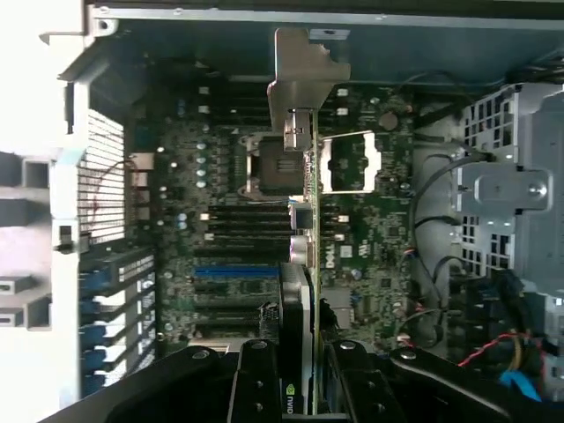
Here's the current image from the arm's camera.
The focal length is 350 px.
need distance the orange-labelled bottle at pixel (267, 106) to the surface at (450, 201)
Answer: not in this picture
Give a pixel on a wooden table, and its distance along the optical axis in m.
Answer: no wooden table in view
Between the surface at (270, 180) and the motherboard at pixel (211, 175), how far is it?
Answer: 0.064m
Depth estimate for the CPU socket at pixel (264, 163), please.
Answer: 0.382m
